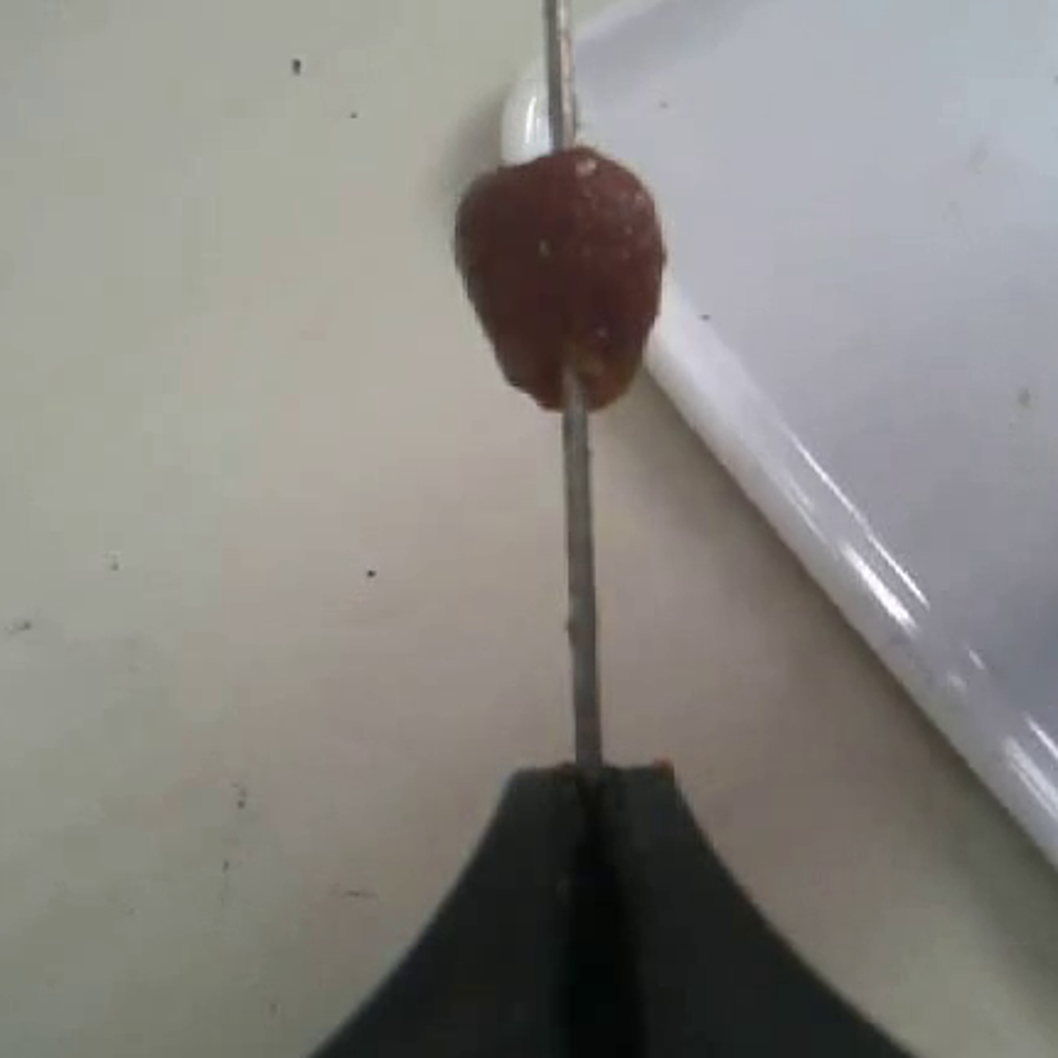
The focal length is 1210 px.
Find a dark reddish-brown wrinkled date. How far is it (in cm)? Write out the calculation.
Location: (557, 232)
Edges: (534, 161), (606, 405)
Size in pixels = sqrt((606 - 534)^2 + (405 - 161)^2) = 254 px
True size ≈ 2.3 cm
Depth = focal length * true size / size in pixels = 1210 * 2.3 / 254 = 11.0 cm
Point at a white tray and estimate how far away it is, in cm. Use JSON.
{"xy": [1010, 326], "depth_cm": 26.9}
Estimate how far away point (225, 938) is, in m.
0.238
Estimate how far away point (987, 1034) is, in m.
0.230
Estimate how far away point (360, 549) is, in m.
0.259
